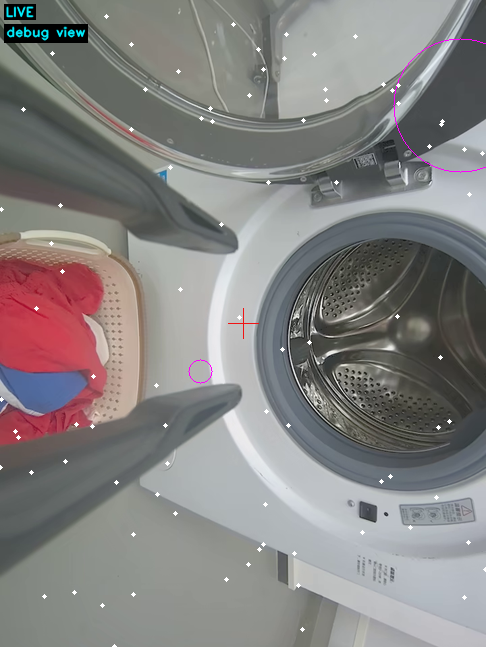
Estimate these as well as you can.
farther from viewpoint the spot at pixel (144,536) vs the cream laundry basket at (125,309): the spot at pixel (144,536)
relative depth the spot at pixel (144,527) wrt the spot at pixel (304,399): 22.8 cm
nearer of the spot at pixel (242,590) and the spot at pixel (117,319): the spot at pixel (117,319)
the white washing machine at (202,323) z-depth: 54.1 cm
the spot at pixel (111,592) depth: 65.4 cm
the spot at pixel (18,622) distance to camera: 51.1 cm
